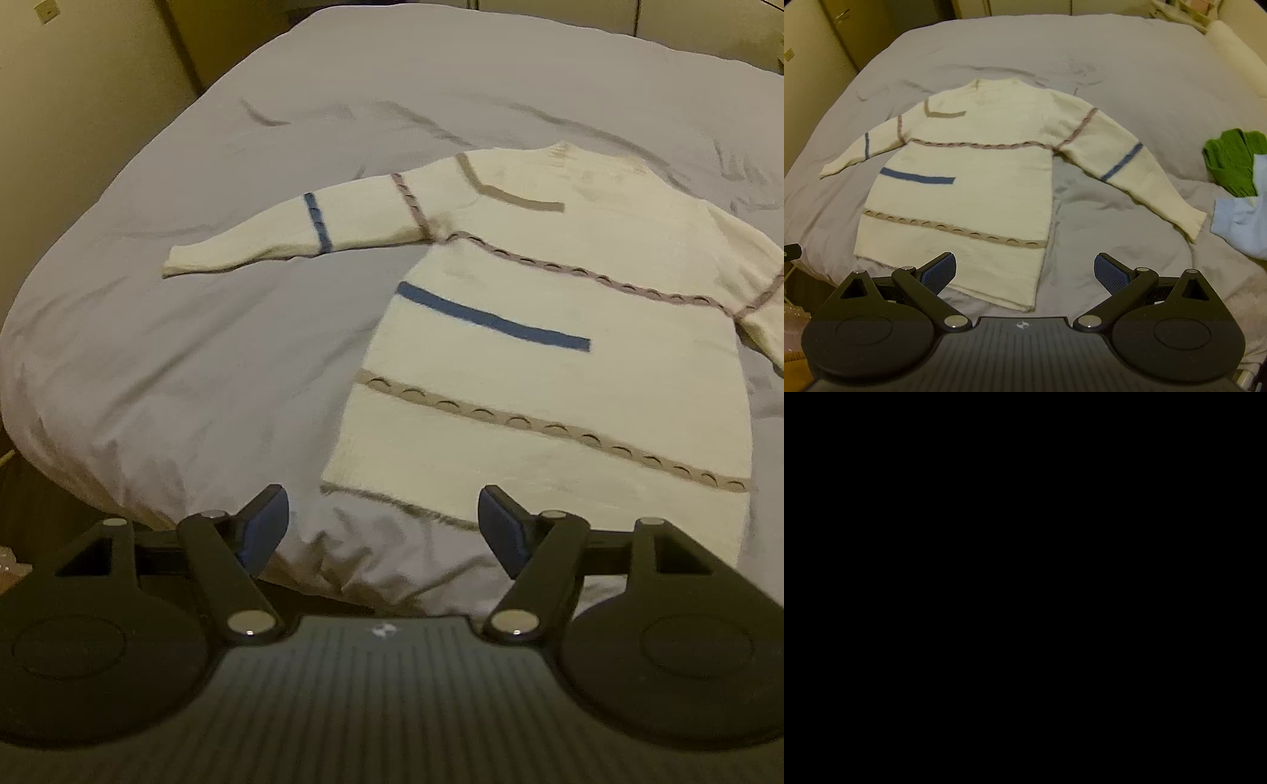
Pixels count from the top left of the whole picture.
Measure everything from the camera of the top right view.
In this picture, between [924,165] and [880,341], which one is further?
[924,165]

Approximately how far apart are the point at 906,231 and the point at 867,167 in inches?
11.57

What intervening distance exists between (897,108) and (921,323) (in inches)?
31.32

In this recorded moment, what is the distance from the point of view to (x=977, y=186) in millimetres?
471

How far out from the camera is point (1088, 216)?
0.428 meters

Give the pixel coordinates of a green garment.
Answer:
[1230,162]

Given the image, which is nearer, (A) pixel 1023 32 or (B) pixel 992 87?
(B) pixel 992 87

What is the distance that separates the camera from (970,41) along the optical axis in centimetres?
76.9

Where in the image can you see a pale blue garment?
(1243,223)

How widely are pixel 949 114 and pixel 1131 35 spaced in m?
0.872

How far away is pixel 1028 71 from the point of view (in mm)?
623

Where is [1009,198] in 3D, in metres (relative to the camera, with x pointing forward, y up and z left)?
(0.451, 0.018, 0.023)

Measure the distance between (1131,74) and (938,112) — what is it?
0.627 metres

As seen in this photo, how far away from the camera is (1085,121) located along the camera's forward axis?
0.479m

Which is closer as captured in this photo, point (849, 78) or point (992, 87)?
point (992, 87)

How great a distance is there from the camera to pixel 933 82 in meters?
0.662

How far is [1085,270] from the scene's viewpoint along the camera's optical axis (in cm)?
38.4

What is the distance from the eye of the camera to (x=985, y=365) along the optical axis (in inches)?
1.64

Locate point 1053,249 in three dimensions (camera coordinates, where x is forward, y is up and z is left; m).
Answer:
(0.407, -0.079, -0.059)
